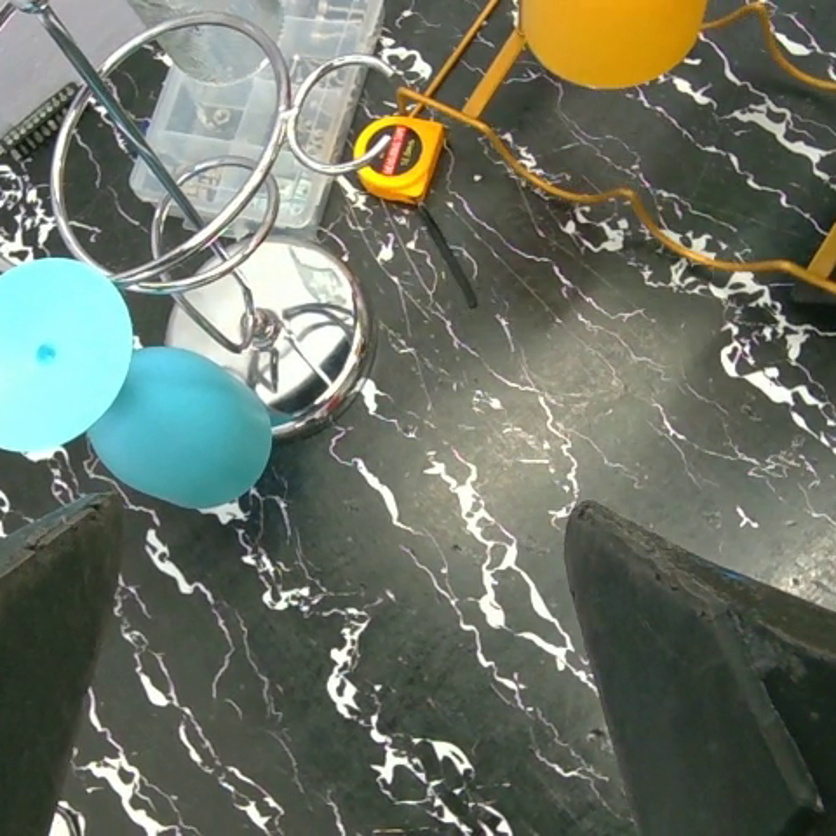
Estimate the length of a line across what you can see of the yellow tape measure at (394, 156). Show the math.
Actual size ≈ 6.1 cm
Edges: (381, 198), (408, 117)
Size in pixels = sqrt((408 - 381)^2 + (198 - 117)^2) = 85 px
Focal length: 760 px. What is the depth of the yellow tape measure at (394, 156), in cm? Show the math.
Depth = focal length * actual size / size in pixels = 760 * 6.1 / 85 = 54.5 cm
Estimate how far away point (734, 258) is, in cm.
48.0
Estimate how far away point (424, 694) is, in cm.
46.0
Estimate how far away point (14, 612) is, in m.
0.104
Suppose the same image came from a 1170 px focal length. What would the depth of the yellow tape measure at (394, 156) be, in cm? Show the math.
Depth = focal length * actual size / size in pixels = 1170 * 6.1 / 85 = 84.0 cm
